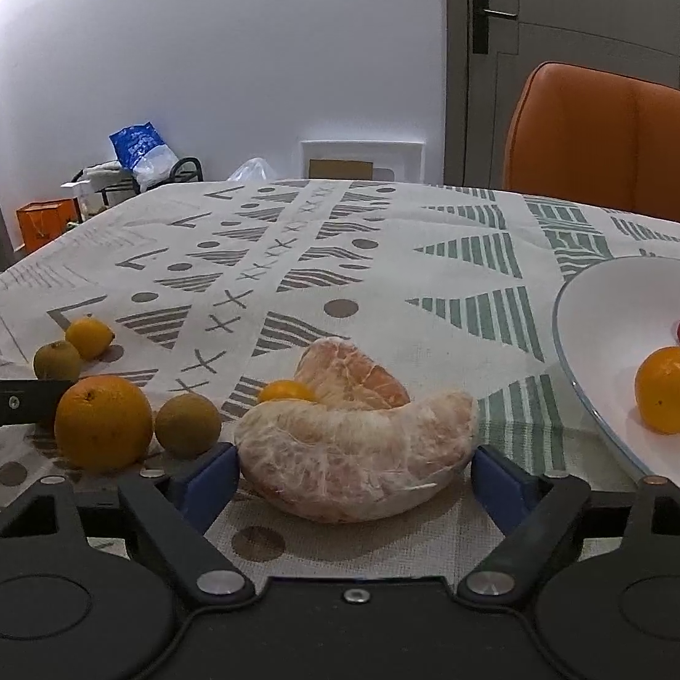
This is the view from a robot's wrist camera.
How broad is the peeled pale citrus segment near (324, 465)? The peeled pale citrus segment near (324, 465): about 3.4 cm.
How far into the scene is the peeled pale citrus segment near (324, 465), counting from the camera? It's about 12.8 cm away.
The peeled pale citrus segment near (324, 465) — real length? 7.0 cm end to end.
